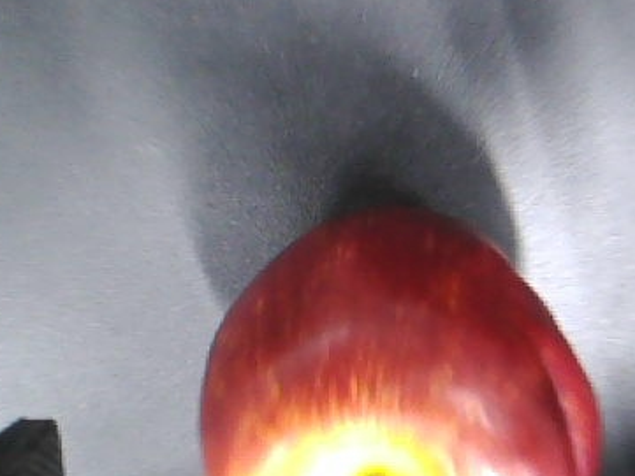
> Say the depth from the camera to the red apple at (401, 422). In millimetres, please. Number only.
132
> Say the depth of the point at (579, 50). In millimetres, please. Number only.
182
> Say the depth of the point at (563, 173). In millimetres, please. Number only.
191
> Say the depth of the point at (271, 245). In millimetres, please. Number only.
203
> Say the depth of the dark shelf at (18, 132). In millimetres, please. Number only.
197
